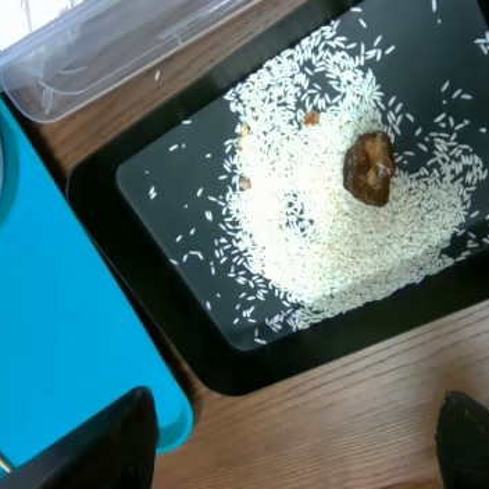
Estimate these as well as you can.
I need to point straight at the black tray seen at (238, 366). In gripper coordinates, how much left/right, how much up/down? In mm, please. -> left: 44, then down: 151
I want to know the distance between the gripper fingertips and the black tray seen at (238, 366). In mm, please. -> 254
